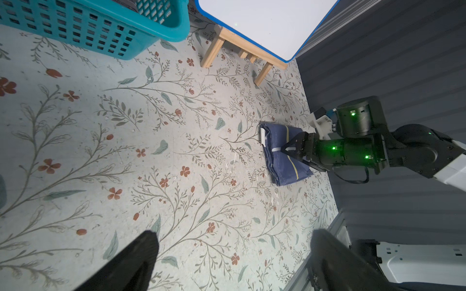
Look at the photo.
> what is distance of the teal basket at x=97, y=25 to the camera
16.0cm
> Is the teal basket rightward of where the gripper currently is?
No
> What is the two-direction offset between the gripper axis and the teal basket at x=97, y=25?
13.2cm to the left; 11.4cm up
